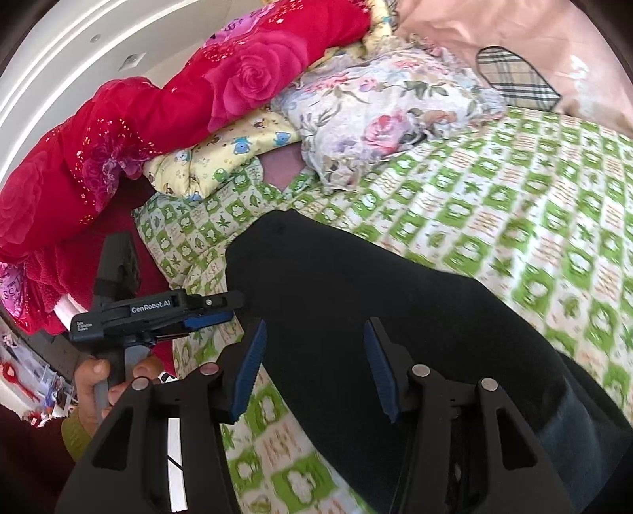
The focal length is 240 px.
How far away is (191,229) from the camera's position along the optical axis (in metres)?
0.45

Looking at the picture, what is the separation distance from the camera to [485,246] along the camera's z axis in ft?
0.64

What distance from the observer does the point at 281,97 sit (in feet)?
1.30

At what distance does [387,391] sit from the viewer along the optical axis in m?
0.08

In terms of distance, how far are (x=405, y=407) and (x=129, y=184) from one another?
2.030 ft

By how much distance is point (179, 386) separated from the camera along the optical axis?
7.2 centimetres

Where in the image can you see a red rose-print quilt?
(178, 91)

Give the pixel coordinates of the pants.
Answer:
(396,316)

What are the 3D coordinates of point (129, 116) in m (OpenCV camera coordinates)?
(-0.255, -0.200, 0.219)

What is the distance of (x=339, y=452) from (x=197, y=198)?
41.2cm

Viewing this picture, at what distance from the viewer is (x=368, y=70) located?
0.34 metres

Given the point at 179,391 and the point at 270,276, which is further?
the point at 270,276

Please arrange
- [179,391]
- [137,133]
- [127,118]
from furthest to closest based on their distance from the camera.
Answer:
[137,133] > [127,118] > [179,391]

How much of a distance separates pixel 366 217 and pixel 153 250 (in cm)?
46.2

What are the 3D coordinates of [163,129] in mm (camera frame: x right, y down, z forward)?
(-218, -191, 266)

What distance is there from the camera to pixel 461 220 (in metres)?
0.23

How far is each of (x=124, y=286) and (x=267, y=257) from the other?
15.9 cm

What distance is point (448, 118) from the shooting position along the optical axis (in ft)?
1.09

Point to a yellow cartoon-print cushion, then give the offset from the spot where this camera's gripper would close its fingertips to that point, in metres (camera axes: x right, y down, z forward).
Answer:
(222, 158), offset (-0.156, -0.209, 0.237)

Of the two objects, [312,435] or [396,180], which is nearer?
[312,435]
